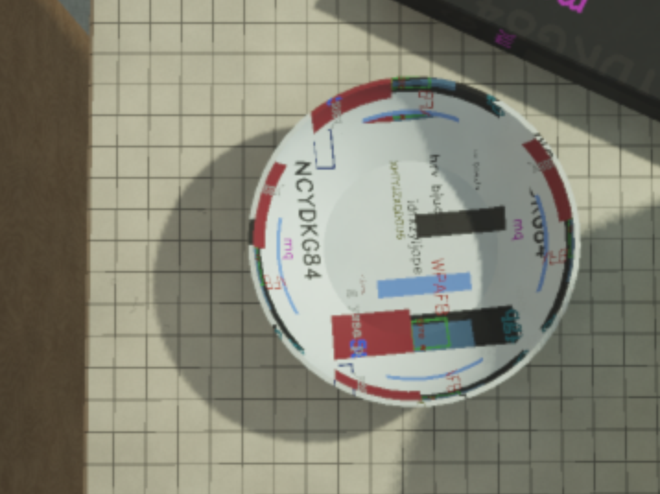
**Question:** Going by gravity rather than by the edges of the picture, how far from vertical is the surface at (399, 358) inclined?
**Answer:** 51 degrees.

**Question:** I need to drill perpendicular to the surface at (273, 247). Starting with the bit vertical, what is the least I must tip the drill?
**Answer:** 52 degrees.

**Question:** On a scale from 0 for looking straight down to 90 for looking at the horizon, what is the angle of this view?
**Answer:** 6 degrees.

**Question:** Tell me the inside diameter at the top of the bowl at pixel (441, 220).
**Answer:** 106 mm.

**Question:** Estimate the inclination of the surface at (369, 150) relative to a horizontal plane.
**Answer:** 36 degrees.

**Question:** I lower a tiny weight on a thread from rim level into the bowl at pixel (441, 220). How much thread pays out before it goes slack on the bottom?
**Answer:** 27 mm.

